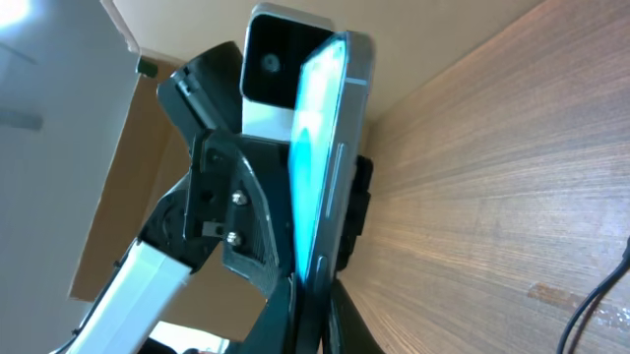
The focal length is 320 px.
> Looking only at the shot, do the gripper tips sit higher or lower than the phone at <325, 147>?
lower
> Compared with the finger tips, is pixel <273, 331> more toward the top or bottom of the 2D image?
bottom
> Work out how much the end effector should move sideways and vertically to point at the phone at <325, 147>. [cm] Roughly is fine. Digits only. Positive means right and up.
(0, 5)
